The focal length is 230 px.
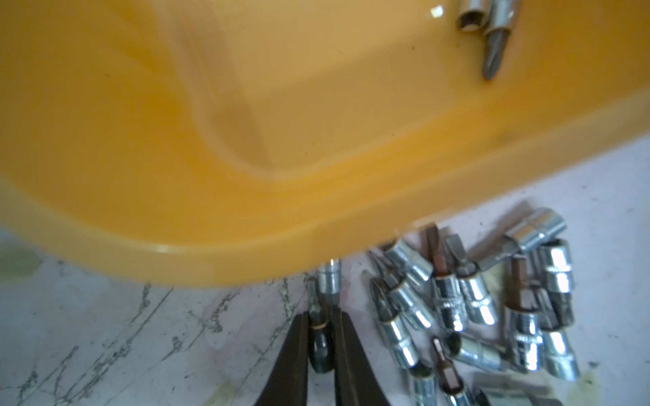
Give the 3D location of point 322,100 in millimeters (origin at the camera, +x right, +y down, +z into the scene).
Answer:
(1, -37, 92)

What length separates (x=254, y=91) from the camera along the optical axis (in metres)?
0.09

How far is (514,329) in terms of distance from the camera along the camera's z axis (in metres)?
0.09

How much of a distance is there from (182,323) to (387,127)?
0.381 feet

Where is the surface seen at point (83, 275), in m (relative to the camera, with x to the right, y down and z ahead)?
(-0.103, 0.031, 0.098)

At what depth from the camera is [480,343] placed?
0.09 meters

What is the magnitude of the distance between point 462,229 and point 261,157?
0.09 metres

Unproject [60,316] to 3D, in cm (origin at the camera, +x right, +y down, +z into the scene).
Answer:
(-11.3, 4.8, 9.9)

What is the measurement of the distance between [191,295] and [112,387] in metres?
0.05

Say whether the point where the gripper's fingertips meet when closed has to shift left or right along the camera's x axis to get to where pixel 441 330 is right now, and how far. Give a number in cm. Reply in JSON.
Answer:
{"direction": "right", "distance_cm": 5.1}

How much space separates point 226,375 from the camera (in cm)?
9.9

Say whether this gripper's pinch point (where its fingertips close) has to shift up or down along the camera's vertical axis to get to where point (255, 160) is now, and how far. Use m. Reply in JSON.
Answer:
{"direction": "up", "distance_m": 0.065}

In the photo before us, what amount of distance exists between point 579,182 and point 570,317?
52mm

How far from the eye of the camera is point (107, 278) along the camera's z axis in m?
0.10

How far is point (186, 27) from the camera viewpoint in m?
0.09

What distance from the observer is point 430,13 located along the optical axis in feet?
0.30

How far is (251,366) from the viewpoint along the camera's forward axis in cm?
9.9

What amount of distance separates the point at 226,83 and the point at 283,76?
23 millimetres

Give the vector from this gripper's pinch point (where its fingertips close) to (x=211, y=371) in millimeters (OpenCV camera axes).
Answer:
(-48, 20, 4)

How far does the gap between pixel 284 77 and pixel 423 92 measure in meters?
0.06

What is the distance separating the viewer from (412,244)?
9.5cm

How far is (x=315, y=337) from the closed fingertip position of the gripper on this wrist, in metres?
0.009
